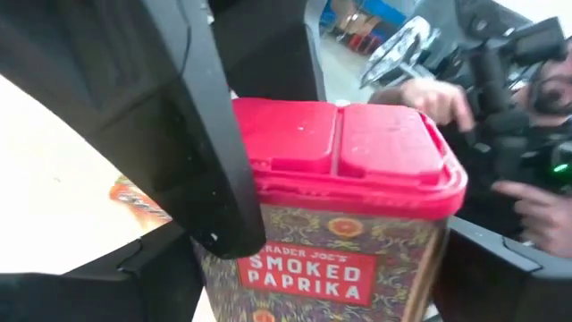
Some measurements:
how far away is the smoked paprika tin @ (340, 259) from the camera in this shot
(Unit: mm) Leave out the unit. 74
I'm wondering how far the smoked paprika tin @ (340, 259) is from the spot at pixel (372, 185). (Unit: mm) Leave out the unit. 23
What's the distance to the spot at pixel (282, 201) from the camera position, in mm? Leave out the unit. 67
Camera distance of the spot at pixel (252, 218), in mm? Leave out the unit. 66
What's the camera's distance to the spot at pixel (426, 262), in mm? Leave out the unit. 70
Camera distance of the spot at pixel (372, 185), in mm? Leave out the unit. 64
Guess how far the spot at pixel (512, 293) is from the lens. (Unit: mm) Leave out the unit. 61
depth from camera for the spot at pixel (436, 251)
(Unit: mm) Leave out the unit. 70
